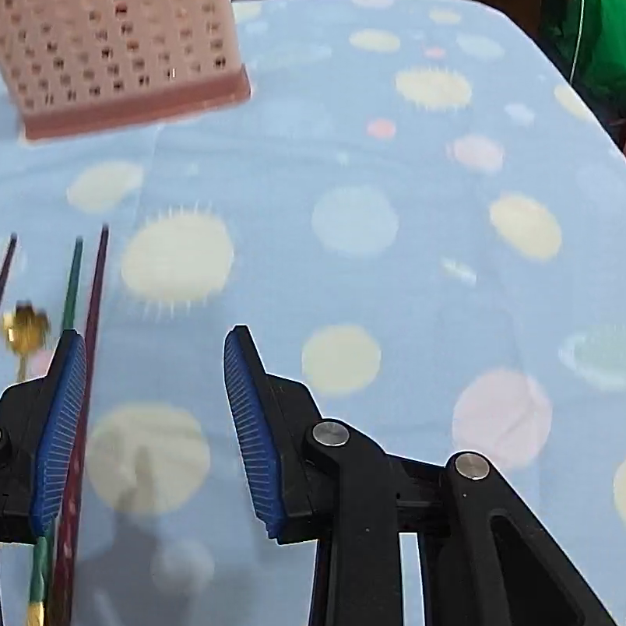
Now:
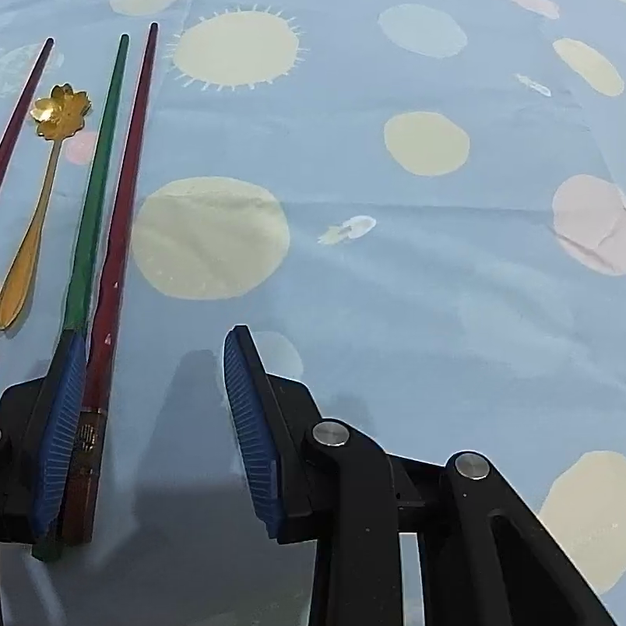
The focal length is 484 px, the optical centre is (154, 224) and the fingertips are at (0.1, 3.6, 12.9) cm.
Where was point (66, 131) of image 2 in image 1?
[30, 348]
